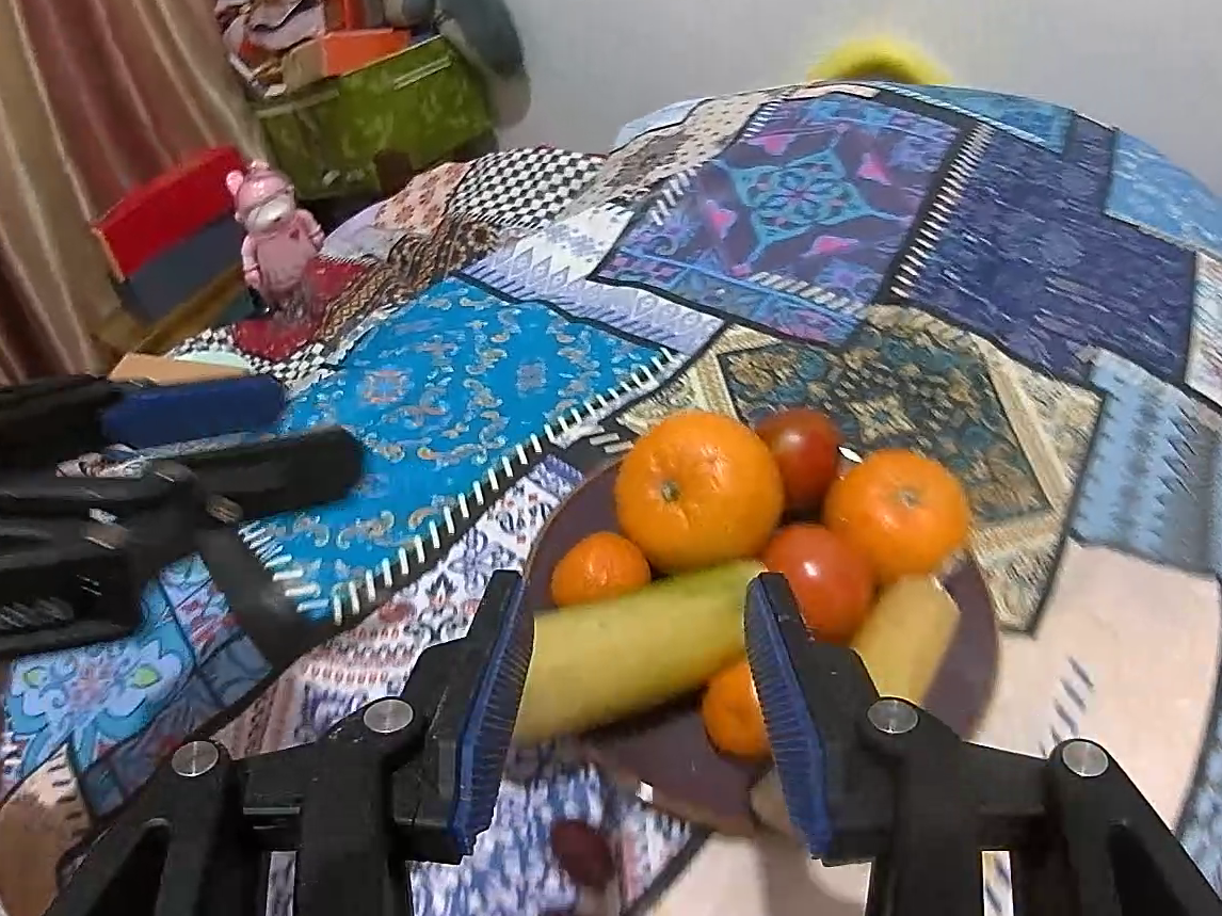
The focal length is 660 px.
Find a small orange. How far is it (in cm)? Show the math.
Pixel: (601, 565)
Edge pixels: (552, 577), (643, 555)
Apparent size = sqrt((643 - 552)**2 + (577 - 555)**2) = 94 px
Physical size ~ 3.4 cm
Distance = focal length * physical size / apparent size = 660 * 3.4 / 94 = 23.9 cm
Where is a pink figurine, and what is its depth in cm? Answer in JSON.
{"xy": [282, 238], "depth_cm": 84.7}
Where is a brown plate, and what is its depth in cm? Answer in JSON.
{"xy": [661, 749], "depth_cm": 20.7}
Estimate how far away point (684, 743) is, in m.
0.211
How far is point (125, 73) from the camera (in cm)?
105.2
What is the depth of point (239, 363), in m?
0.671
